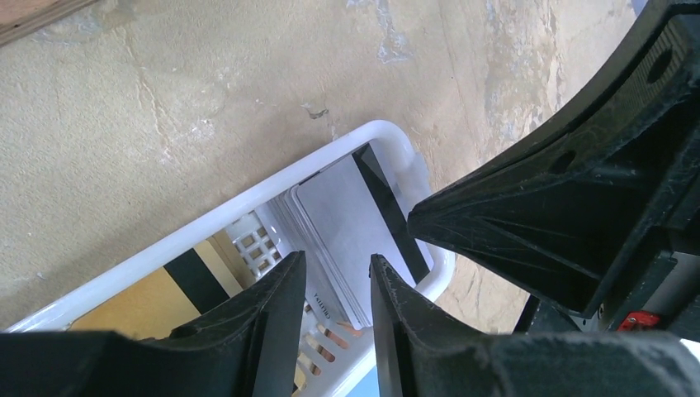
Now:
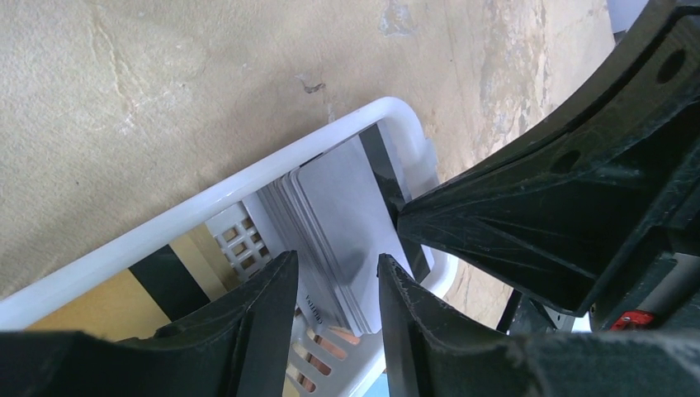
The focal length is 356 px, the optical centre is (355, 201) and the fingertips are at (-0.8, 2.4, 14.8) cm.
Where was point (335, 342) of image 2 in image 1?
[341, 335]
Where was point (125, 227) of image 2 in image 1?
[163, 236]
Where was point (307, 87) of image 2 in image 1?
[312, 114]
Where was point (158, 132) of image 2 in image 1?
[188, 160]
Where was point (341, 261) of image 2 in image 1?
[340, 264]
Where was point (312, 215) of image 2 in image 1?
[311, 225]
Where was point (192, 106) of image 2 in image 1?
[215, 137]
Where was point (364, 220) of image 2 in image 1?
[360, 227]
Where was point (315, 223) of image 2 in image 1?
[314, 232]
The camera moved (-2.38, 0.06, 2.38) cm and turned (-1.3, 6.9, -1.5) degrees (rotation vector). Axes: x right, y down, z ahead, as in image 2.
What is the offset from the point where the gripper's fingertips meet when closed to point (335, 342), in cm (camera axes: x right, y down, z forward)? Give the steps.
Same point in image 1: (341, 335)
Lens distortion: small
With the camera's turn undone = (341, 335) rotated by (1.3, -6.9, 1.5) degrees = (295, 326)
Parallax in x = 295 - 335 = -40 px
Pixels from centre = 295 - 355 = -60 px
Depth = (focal length * move right - pixels from centre * move ahead) / parallax = (356 * (-2.38) - (-60) * 2.38) / (-40) = (-847.28 - (-142.8)) / (-40) = -704.48 / (-40) = 17.6 cm
Right of the camera = (x - centre x) * depth / focal length = (335 - 355) * 17.6 / 356 = -1.0 cm
Down from the camera = (y - centre y) * depth / focal length = (342 - 201) * 17.6 / 356 = 7.0 cm
Offset = (right, down, depth) - fingertips = (-1.0, 7.0, 17.6) - (-0.8, 2.4, 14.8) = (-0.2, 4.6, 2.8) cm
Between the fingers? no
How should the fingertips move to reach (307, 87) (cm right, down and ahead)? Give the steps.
Same point in image 1: (312, 114)
Lens distortion: small
With the camera's turn undone = (312, 114) rotated by (1.3, -6.9, 1.5) degrees = (270, 102)
Parallax in x = 270 - 307 = -37 px
Pixels from centre = 270 - 355 = -85 px
Depth = (focal length * move right - pixels from centre * move ahead) / parallax = (356 * (-2.38) - (-85) * 2.38) / (-37) = (-847.28 - (-202.3)) / (-37) = -644.98 / (-37) = 17.4 cm
Right of the camera = (x - centre x) * depth / focal length = (307 - 355) * 17.4 / 356 = -2.3 cm
Down from the camera = (y - centre y) * depth / focal length = (87 - 201) * 17.4 / 356 = -5.6 cm
Offset = (right, down, depth) - fingertips = (-2.3, -5.6, 17.4) - (-0.8, 2.4, 14.8) = (-1.5, -8.0, 2.6) cm
Between the fingers? no
